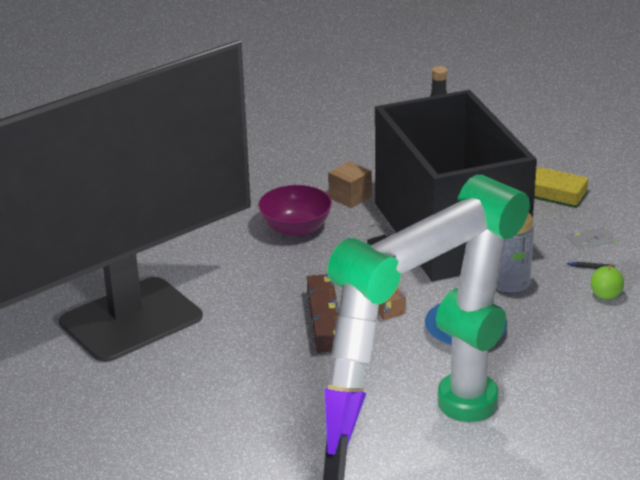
<question>what depth is the monitor at [122, 192] at
[metres]</question>
<answer>Approx. 2.40 metres</answer>
<question>Distance of the bowl at [295, 209] from the lens in metres?</question>
<answer>Approx. 2.83 metres</answer>
<question>How far away does the point at [493, 213] sit from the point where this was shot in metres?</question>
<answer>Approx. 2.11 metres</answer>
